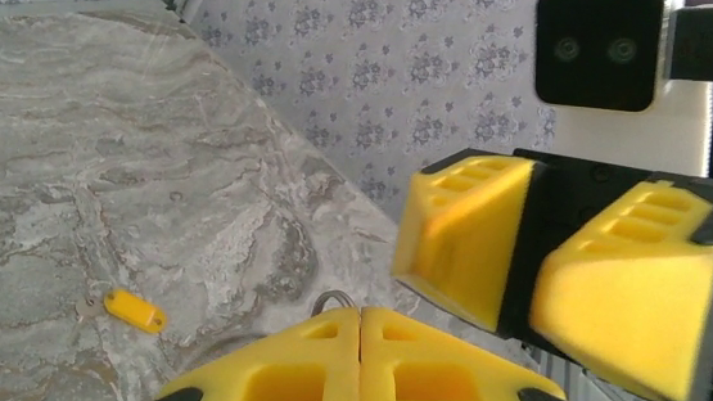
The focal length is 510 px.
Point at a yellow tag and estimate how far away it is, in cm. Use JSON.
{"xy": [122, 305], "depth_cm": 37.1}
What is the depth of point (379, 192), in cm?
75.4
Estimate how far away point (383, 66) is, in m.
0.70
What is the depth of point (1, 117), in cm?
42.8
